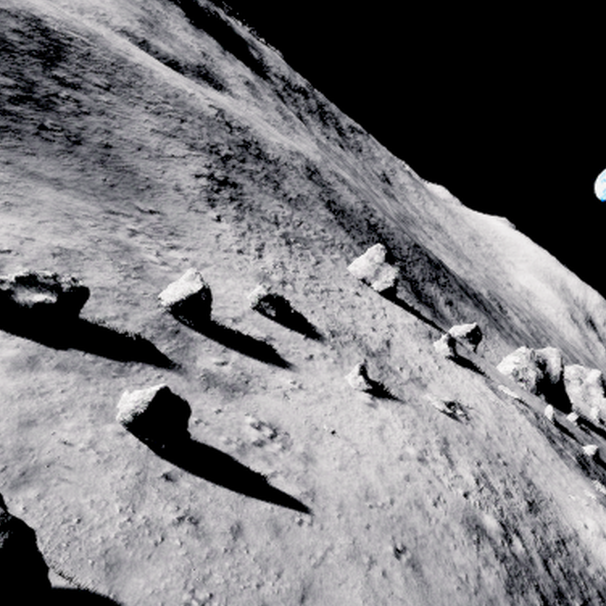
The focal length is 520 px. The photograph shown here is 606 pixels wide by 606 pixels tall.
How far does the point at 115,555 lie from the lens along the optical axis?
31.3ft

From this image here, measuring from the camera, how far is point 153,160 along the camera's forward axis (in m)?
48.3

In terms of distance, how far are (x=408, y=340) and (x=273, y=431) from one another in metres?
30.3

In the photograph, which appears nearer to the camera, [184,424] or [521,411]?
[184,424]

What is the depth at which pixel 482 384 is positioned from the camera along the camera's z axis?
153ft

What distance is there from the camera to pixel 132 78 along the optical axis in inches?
2480

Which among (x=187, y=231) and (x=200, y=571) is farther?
(x=187, y=231)

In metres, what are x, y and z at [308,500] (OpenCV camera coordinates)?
(0.24, 5.37, 14.21)

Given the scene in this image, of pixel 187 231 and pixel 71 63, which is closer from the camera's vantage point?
pixel 187 231

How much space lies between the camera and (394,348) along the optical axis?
40.9 metres

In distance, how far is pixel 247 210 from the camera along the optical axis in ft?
179

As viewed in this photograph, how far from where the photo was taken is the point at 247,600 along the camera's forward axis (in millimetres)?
9952

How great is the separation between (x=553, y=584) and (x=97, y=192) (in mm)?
34091

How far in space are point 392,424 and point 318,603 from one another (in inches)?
593

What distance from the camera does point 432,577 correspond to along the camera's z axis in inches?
546

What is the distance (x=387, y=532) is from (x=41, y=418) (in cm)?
944

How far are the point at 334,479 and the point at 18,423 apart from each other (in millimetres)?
8679

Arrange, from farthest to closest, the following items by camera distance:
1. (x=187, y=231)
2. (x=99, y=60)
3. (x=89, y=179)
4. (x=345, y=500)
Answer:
1. (x=99, y=60)
2. (x=187, y=231)
3. (x=89, y=179)
4. (x=345, y=500)

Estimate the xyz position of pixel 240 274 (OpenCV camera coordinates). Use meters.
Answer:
(-4.26, -2.08, 39.08)

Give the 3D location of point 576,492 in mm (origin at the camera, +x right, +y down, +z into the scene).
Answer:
(17208, 11946, 30241)

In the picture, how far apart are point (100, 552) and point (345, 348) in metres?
25.6

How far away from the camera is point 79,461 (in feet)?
37.9

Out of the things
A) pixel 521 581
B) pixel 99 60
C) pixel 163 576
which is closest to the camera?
pixel 163 576
